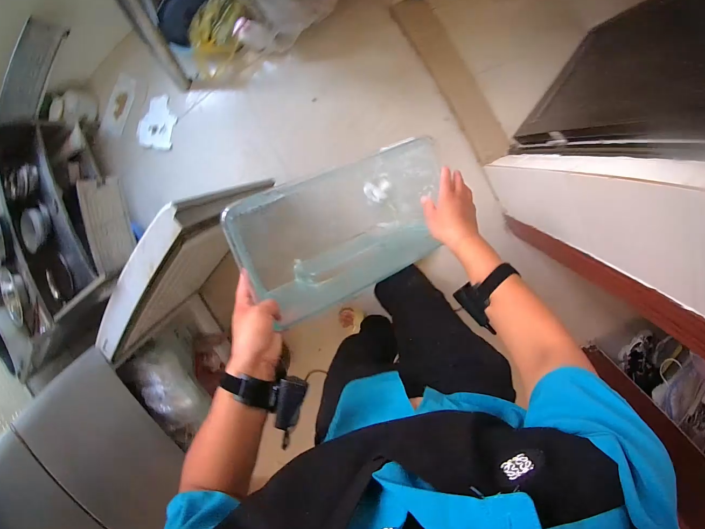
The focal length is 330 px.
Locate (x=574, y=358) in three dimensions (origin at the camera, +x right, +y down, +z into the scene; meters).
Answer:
(0.247, 0.114, 0.306)

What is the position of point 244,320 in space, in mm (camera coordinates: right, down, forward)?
(-143, 74, 416)

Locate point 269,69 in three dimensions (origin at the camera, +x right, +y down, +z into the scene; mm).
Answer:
(-332, -697, 1035)

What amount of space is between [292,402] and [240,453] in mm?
106

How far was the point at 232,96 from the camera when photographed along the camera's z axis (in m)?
1.08

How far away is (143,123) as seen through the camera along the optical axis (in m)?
1.18

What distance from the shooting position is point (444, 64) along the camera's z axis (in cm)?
99.0

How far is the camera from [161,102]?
1.14 meters

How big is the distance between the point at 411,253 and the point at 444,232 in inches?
3.02

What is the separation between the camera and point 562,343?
12.46 inches

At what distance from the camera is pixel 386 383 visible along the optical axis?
19.85 inches

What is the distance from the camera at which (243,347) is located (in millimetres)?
397

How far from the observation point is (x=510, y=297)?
1.261 feet

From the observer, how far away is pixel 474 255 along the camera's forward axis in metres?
0.44
